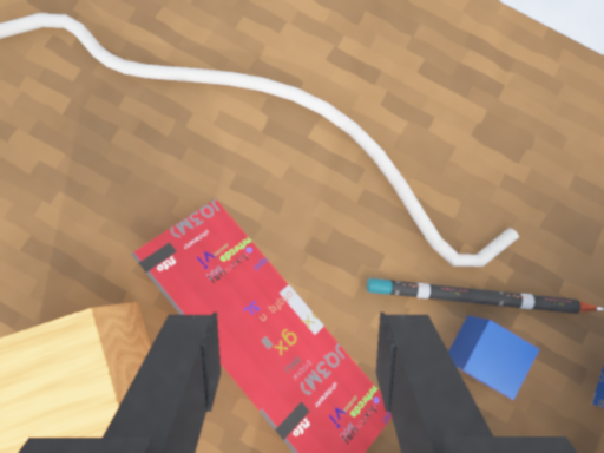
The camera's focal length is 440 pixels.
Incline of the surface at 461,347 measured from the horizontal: 90 degrees
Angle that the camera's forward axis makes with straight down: 7 degrees
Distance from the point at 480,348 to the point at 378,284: 5.5 cm
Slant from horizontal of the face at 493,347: 0 degrees
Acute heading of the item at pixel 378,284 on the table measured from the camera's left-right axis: 6 degrees
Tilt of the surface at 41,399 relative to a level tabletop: 0 degrees
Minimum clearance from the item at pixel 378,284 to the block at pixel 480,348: 0.7 cm
